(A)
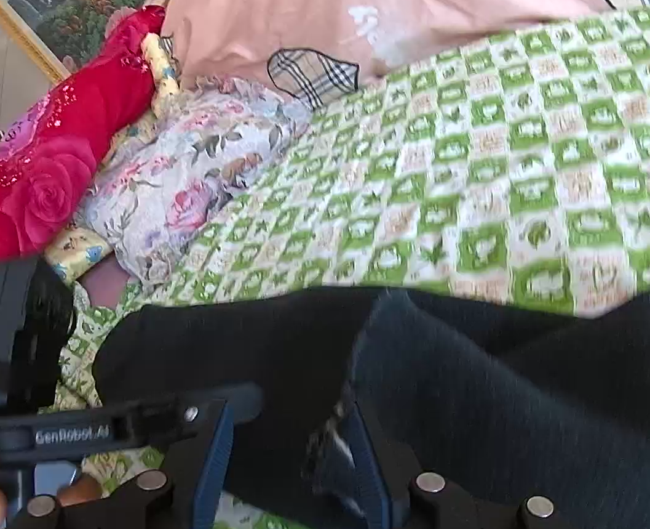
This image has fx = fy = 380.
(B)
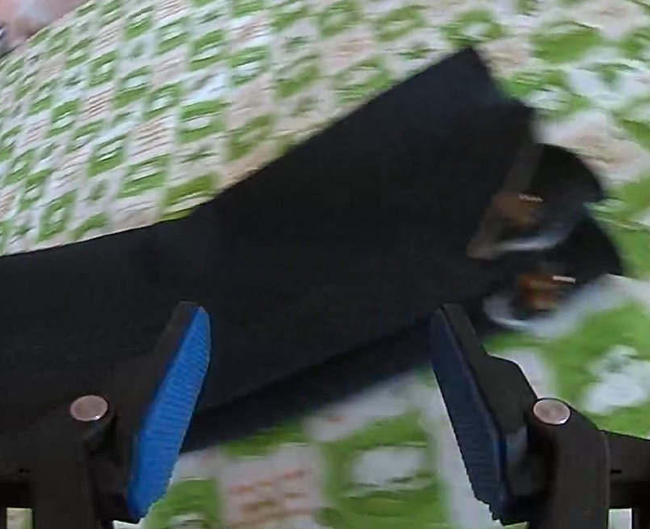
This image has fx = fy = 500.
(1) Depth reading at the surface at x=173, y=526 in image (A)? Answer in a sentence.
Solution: The picture puts the surface at x=173, y=526 in image (A) at a depth of 2.3 in.
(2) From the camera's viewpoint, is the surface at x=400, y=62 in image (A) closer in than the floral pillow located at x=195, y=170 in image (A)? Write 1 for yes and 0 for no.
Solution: 1
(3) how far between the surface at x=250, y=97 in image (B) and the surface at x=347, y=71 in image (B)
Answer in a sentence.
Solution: The distance from the surface at x=250, y=97 in image (B) to the surface at x=347, y=71 in image (B) is 3.0 in.
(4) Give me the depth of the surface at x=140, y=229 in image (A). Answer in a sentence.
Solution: The distance between the lens and the surface at x=140, y=229 in image (A) is 21.2 in.
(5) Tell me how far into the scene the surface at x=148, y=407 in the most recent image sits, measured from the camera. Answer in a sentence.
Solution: The distance between the lens and the surface at x=148, y=407 in the most recent image is 3.2 in.
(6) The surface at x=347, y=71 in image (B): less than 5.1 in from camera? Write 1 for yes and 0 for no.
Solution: 0
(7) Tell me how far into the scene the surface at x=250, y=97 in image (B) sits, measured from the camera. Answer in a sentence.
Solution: The depth at the surface at x=250, y=97 in image (B) is 13.5 in.
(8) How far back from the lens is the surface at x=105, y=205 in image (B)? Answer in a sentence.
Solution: The surface at x=105, y=205 in image (B) sits 12.2 in from the camera.
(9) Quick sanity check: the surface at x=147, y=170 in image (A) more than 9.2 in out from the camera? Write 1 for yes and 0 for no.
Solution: 1
